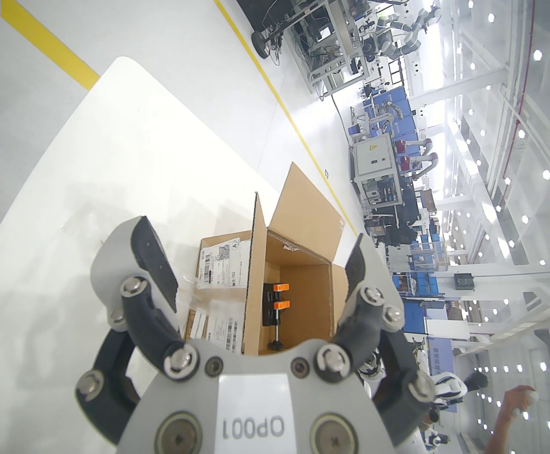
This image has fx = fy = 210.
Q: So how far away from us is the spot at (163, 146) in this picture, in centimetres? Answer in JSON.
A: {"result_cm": 38.3}
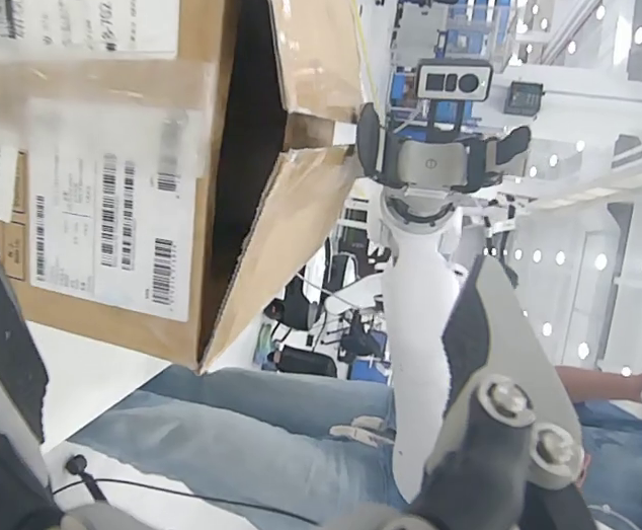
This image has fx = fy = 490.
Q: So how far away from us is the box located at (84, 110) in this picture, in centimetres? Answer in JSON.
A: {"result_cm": 21.1}
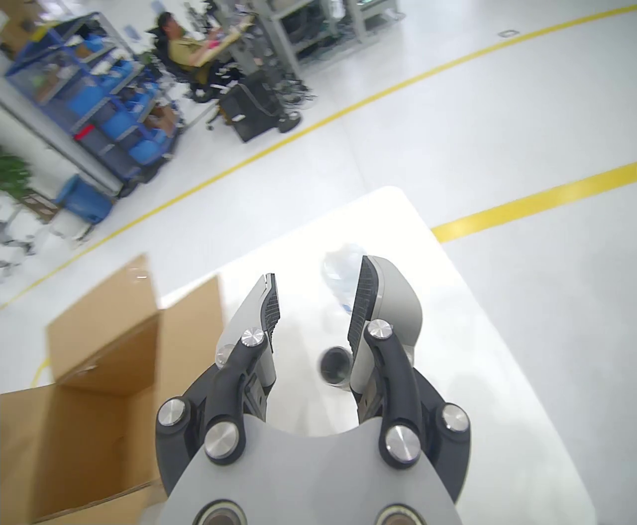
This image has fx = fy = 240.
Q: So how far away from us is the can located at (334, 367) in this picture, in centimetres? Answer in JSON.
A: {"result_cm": 32.2}
